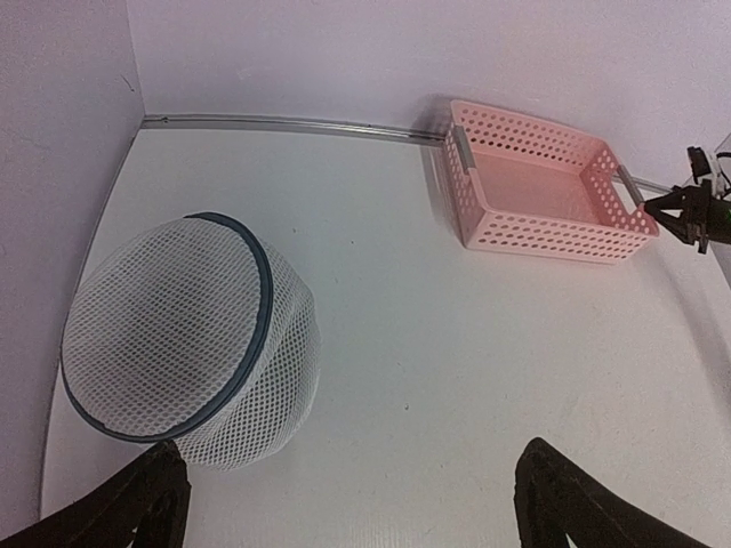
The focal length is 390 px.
[request] How far into the scene is the spot at column 379, row 529, counting from the camera?
[reply] Judging by eye, the spot at column 379, row 529 is 27.8 cm from the camera.
[request] I want to know how far the spot at column 176, row 300 is from the camera.
[reply] The camera is separated from the spot at column 176, row 300 by 23.3 cm.
[request] what is distance of the spot at column 299, row 113 to the camera
[reply] The depth of the spot at column 299, row 113 is 55.5 cm.
[request] How far does the camera sit from the spot at column 286, row 356?
[reply] The spot at column 286, row 356 is at a depth of 26.6 cm.
[request] Is the spot at column 386, row 357 less than 20 cm away from where the picture was taken? (Y/N)
[reply] N
